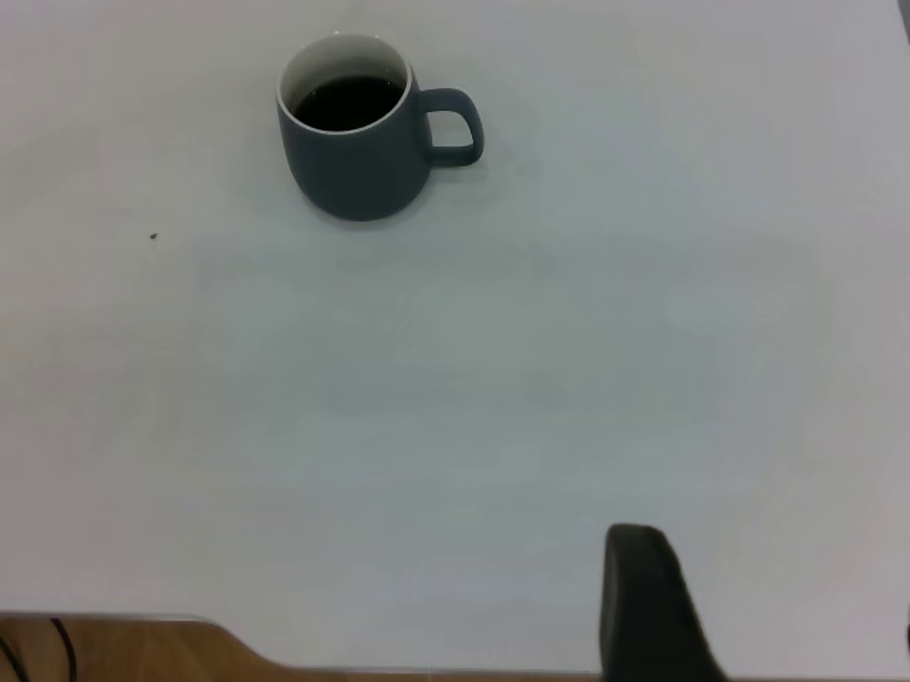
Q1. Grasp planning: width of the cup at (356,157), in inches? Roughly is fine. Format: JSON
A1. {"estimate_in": 4}

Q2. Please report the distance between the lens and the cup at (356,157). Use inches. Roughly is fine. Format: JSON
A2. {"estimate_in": 21}

